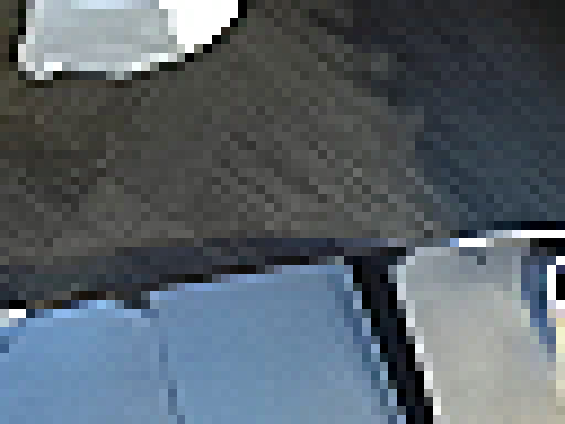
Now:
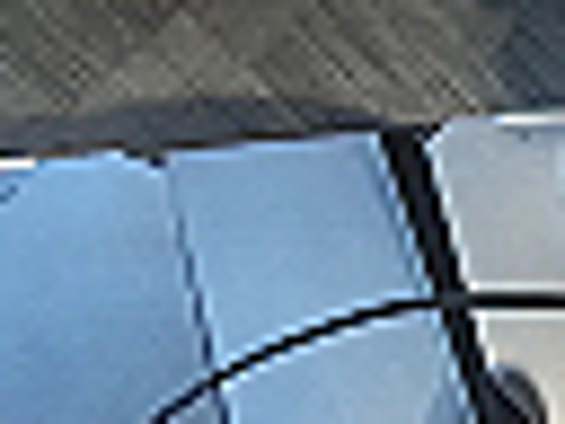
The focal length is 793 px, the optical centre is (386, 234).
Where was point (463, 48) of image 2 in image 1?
[384, 154]
